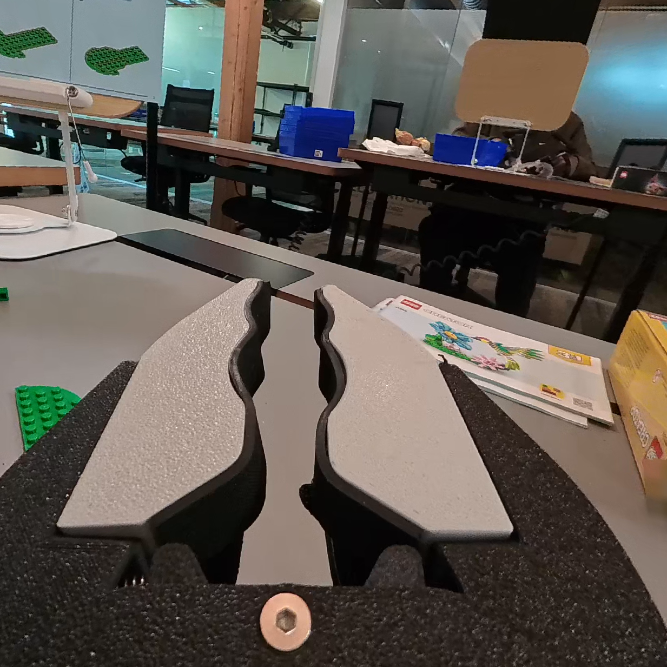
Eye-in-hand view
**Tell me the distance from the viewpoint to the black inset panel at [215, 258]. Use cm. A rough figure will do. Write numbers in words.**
fifty-four centimetres

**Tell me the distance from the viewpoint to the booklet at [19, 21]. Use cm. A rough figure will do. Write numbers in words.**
forty-one centimetres

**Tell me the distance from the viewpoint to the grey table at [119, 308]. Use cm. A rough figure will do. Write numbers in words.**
thirty-six centimetres

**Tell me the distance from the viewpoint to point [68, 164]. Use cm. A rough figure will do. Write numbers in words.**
fifty centimetres

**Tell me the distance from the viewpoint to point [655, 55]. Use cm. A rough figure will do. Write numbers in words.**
two hundred ninety-six centimetres

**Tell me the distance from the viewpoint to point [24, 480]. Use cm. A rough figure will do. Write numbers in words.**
six centimetres

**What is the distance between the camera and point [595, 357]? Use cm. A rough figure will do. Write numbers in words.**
forty-four centimetres

